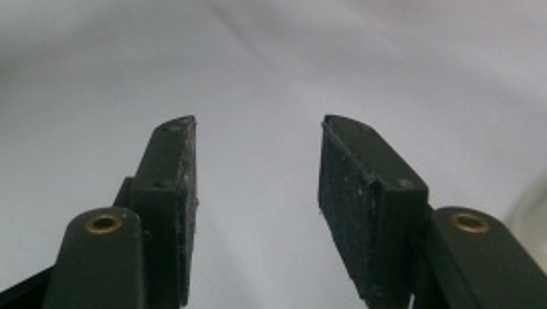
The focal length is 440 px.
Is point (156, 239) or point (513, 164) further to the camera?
point (513, 164)

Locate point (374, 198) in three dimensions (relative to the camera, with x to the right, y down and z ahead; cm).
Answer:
(1.7, 0.7, 7.8)

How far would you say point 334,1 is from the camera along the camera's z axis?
305mm

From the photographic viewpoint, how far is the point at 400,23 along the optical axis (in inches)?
11.22

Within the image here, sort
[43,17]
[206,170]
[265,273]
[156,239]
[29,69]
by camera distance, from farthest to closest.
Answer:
[43,17], [29,69], [206,170], [265,273], [156,239]

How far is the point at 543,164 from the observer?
0.22m

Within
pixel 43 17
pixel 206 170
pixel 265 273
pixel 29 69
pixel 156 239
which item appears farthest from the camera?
pixel 43 17

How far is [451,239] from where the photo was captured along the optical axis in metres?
0.07

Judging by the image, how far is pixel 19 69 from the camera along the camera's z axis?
11.98 inches

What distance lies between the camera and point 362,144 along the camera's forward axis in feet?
0.30

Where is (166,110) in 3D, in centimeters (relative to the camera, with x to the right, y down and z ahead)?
(-6.6, -2.7, 26.4)

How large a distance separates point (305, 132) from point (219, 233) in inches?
2.87

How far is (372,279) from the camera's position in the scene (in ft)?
0.27

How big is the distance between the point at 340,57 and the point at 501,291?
8.95 inches

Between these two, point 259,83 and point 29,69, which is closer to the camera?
point 259,83

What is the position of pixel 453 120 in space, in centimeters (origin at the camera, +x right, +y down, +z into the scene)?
(9.2, -1.8, 23.7)

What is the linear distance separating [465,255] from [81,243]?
5.5cm

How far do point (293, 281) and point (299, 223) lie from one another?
0.03 m

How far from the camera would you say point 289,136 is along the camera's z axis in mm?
243

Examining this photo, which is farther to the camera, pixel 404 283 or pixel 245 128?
pixel 245 128

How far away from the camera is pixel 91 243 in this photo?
0.06m

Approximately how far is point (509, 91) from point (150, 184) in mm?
227

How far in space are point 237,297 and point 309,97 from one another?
0.12m
